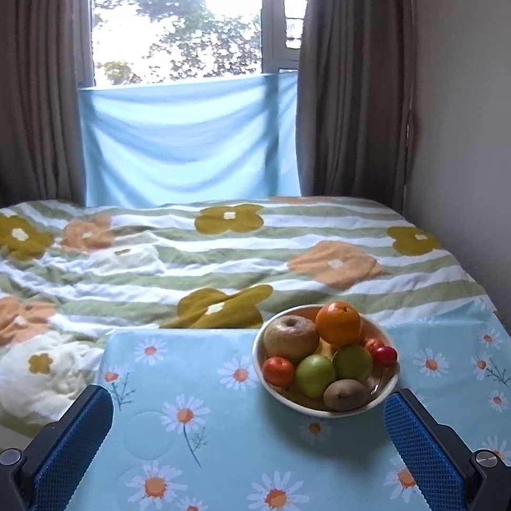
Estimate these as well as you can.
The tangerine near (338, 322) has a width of 6 cm.
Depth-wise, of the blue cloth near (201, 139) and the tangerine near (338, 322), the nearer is the tangerine.
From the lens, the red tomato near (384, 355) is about 39 cm away.
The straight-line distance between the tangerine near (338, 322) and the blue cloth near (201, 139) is 140 cm.
